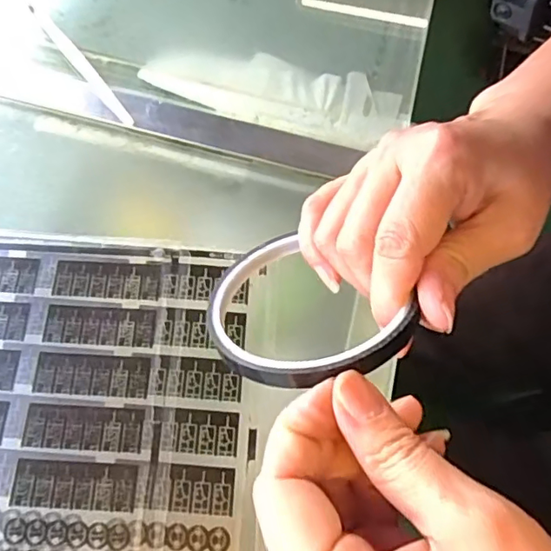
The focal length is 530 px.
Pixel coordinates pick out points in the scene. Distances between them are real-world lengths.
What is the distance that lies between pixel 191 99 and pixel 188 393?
8.63 inches

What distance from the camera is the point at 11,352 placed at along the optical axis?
319 millimetres

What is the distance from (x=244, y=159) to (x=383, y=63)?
0.483 feet

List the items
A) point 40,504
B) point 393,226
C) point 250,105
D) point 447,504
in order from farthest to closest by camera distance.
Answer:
point 250,105 > point 40,504 > point 393,226 > point 447,504

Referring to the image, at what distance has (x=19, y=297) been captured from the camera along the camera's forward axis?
330 millimetres

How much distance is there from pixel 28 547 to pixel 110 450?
0.203 feet

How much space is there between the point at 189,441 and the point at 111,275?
0.373 feet

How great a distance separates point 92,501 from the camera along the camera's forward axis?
0.975ft

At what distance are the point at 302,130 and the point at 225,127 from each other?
0.188 feet

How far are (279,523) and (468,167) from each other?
13.6cm

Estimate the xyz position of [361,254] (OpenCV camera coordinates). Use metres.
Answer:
(0.033, -0.009, 0.206)

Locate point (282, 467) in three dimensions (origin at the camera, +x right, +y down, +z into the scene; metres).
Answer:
(0.002, 0.058, 0.169)

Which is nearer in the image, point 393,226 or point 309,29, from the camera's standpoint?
point 393,226

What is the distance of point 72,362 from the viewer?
320 mm

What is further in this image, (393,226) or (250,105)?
(250,105)

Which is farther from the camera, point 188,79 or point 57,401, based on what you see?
point 188,79

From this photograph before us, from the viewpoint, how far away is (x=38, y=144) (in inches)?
14.74

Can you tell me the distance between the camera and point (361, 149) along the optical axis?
0.390 meters

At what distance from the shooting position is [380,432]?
0.569 feet

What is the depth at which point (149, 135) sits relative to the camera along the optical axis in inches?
14.95

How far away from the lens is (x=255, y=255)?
24.7 cm

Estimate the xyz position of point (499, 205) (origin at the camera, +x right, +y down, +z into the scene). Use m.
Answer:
(0.085, -0.027, 0.210)

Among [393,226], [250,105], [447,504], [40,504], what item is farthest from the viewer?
[250,105]
